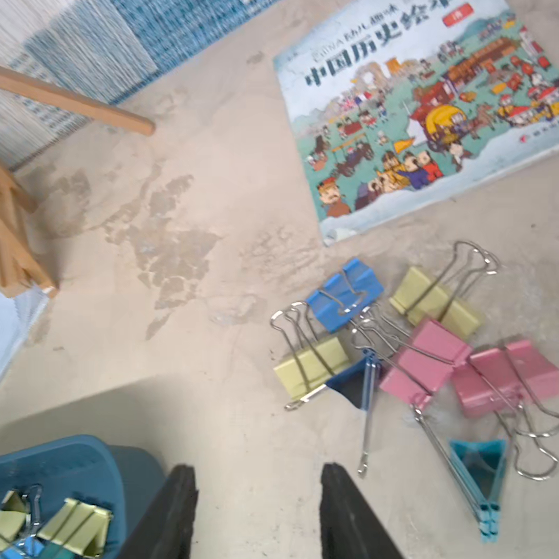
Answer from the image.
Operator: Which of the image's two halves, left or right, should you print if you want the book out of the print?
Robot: left
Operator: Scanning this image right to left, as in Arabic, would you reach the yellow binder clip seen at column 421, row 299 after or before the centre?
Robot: before
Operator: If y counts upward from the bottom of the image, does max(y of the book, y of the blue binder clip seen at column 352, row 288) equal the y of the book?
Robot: yes
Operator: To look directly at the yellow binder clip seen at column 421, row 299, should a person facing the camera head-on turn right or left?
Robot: left
